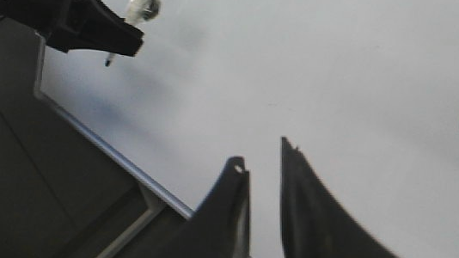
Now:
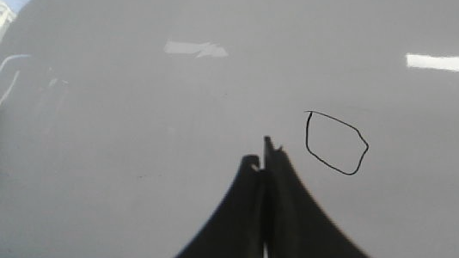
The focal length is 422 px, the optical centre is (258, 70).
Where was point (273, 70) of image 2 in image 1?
[441, 32]
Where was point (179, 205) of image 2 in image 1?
[304, 142]
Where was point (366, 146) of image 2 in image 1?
out of view
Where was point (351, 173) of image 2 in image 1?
out of view
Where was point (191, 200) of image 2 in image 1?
[317, 141]
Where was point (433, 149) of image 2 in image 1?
out of view
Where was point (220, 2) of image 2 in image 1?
out of view
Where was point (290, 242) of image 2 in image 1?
on the gripper
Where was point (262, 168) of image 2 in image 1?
on the gripper
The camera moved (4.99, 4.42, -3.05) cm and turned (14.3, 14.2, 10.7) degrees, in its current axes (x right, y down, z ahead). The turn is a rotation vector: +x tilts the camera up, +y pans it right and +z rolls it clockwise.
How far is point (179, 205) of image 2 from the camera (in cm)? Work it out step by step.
Same point in image 1: (304, 142)
Lens distortion: small
Without the rotation = (304, 142) rotated by (-14.3, -14.2, -10.7) degrees = (222, 257)
Disparity in y = 257 - 205 = 52 px
Pixels from centre = 257 - 70 = 187 px
Depth = (focal length · move down - pixels from centre · move ahead) / disparity = (422 · 4.42 - 187 · (-3.05)) / 52 = (1865.24 - (-570.35)) / 52 = 2435.59 / 52 = 46.8 cm
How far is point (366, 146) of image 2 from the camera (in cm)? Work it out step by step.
Same point in image 1: out of view, so can't triangulate
Estimated depth ≈ 39.6 cm
